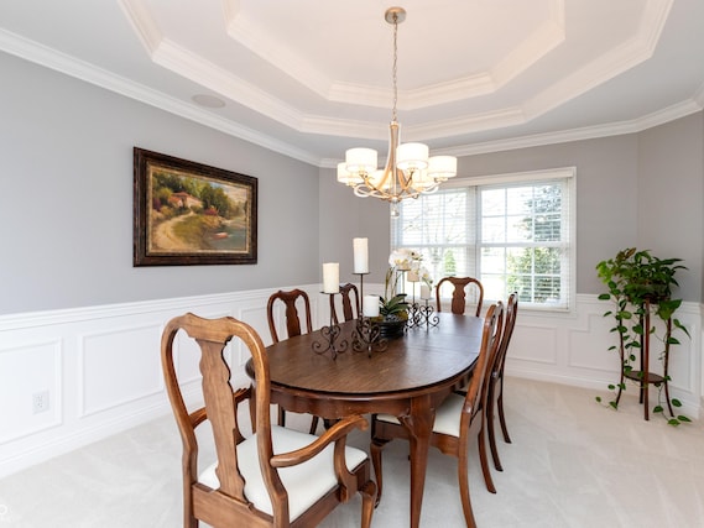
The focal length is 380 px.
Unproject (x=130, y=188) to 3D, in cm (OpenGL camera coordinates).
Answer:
(-162, 56, -284)

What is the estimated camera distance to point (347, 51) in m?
2.71

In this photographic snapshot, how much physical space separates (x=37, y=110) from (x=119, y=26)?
770 millimetres

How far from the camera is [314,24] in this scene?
7.89 ft

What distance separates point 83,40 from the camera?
91.1 inches

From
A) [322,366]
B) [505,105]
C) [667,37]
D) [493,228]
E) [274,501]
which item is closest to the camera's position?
[274,501]

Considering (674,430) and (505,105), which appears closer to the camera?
(674,430)

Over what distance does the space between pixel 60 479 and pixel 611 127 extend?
16.1 ft

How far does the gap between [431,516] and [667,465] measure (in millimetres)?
1574

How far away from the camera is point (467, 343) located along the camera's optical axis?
221 centimetres

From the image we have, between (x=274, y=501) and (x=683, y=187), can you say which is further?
(x=683, y=187)

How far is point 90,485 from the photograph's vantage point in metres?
2.16

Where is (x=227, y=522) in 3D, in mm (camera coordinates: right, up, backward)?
(-422, -879, -1297)

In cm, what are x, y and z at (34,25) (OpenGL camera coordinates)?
(-177, 134, -218)

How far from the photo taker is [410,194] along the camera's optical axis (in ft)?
8.76

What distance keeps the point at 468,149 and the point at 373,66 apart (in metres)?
1.62

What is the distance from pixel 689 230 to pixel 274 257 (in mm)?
3794

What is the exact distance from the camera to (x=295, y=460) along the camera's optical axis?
3.78 feet

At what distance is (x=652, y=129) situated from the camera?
10.4ft

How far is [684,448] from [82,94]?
4.65m

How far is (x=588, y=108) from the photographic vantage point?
3.05 m

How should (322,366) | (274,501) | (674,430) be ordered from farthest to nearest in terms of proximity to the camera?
(674,430) → (322,366) → (274,501)
